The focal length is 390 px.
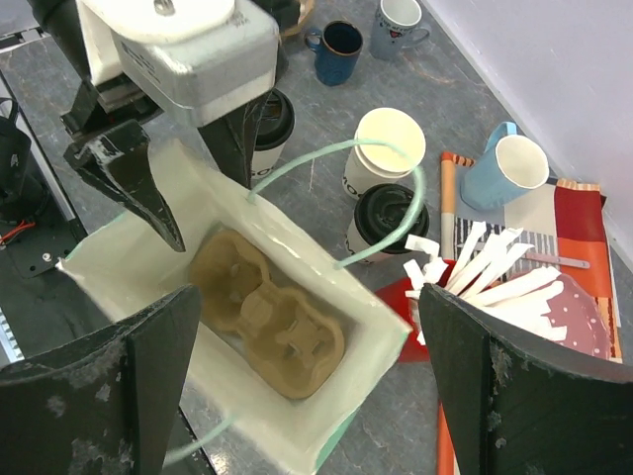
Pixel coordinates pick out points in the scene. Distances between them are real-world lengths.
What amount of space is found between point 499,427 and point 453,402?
29 mm

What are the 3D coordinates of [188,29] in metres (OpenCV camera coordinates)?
(-0.037, -0.061, 0.112)

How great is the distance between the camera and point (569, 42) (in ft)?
1.96

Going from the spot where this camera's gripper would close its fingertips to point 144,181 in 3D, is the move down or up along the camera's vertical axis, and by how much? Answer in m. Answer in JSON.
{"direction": "up", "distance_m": 0.050}

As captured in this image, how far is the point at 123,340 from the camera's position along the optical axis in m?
0.09

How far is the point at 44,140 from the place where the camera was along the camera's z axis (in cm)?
52.2

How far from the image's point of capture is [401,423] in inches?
19.75

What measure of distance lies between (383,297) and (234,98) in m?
0.38

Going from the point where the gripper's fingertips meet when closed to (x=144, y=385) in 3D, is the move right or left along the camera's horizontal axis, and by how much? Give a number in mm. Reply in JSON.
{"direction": "left", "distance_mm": 42}

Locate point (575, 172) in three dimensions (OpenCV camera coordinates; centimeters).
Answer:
(46.6, -11.8, 68.5)

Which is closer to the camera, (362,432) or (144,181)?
(144,181)

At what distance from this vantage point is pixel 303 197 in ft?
1.87

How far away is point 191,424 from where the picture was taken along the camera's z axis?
1.493 feet

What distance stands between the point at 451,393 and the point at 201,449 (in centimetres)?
42.8

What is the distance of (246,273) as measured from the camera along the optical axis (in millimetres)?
456

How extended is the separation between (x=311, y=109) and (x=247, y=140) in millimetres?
408

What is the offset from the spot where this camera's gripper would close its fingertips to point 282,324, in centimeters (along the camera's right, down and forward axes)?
(-3.5, 7.6, 28.6)

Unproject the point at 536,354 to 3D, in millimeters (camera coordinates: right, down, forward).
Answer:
(46, 24, 80)

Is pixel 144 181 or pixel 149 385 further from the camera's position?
pixel 144 181

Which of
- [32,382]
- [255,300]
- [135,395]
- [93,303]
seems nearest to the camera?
[32,382]

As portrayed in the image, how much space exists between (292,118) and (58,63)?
376 millimetres

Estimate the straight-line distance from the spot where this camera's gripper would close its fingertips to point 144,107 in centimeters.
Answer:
13.7

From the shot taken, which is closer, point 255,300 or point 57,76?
point 255,300

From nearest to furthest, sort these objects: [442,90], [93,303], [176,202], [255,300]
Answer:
[176,202]
[255,300]
[93,303]
[442,90]

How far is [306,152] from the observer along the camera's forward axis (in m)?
0.59

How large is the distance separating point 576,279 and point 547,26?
16.06 inches

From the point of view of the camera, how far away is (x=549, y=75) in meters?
0.64
